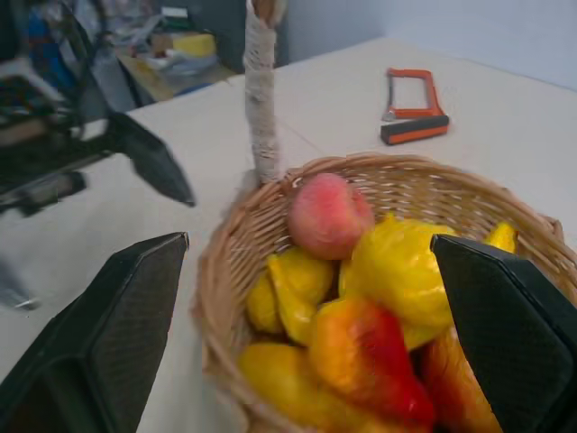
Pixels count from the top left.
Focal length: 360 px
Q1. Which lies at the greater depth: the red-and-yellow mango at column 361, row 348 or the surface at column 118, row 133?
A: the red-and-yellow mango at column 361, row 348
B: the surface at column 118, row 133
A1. B

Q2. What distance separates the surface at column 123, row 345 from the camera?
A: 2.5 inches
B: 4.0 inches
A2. A

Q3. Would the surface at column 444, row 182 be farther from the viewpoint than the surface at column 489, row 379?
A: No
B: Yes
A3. B

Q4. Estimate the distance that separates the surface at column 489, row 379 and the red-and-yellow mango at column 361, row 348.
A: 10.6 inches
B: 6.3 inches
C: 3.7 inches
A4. C

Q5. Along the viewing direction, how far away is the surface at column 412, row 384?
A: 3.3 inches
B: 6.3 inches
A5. B

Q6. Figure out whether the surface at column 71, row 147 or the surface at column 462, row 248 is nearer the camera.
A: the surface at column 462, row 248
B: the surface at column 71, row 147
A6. A

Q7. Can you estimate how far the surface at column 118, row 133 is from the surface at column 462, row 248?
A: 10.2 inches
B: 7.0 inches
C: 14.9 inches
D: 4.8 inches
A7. B

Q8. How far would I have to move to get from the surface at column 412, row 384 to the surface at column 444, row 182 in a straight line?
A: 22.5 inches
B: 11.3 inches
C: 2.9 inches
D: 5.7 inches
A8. D

